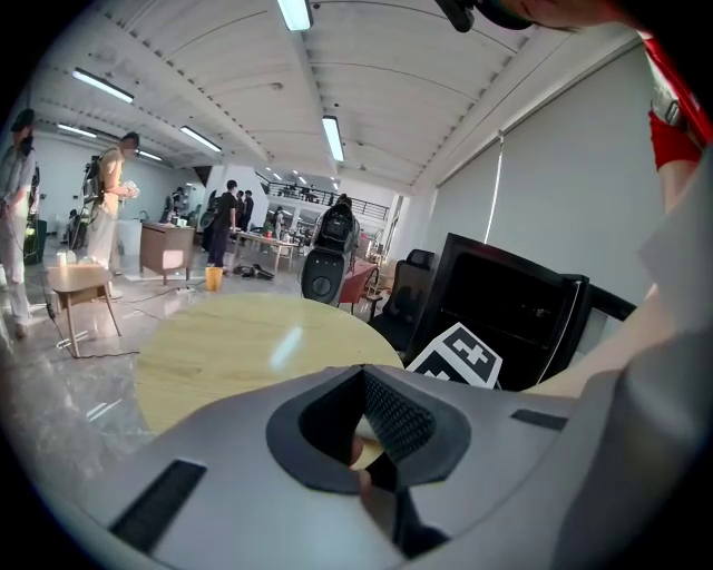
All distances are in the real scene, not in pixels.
The point at x=437, y=242 lies at a distance from the point at x=280, y=360 of about 107.2 inches.
The range from the camera to the point at x=377, y=423 is 3.1 inches.
As for the point at x=383, y=324 and the point at x=360, y=190, the farther away is the point at x=360, y=190.
